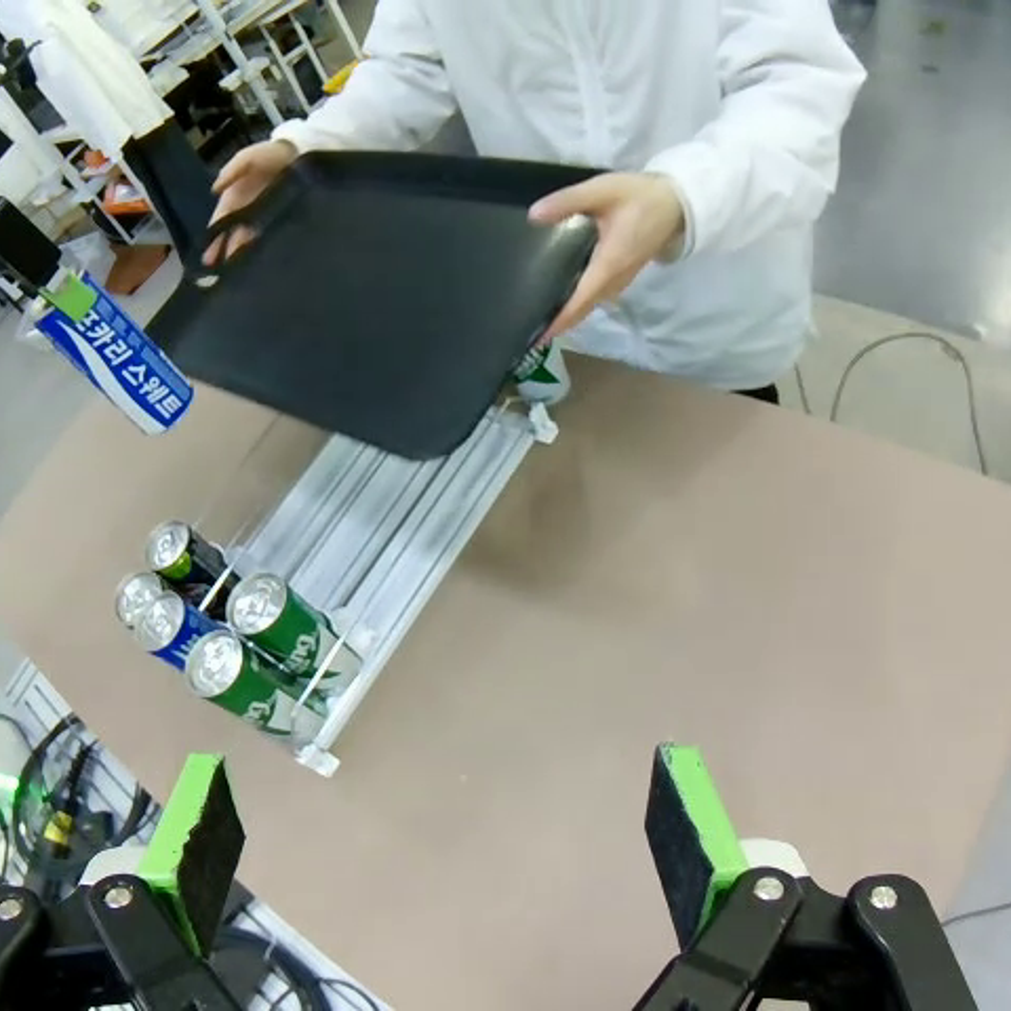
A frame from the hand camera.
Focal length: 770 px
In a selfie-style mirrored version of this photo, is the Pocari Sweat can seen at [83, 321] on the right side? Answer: yes
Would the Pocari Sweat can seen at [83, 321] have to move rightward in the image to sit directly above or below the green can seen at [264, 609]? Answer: yes
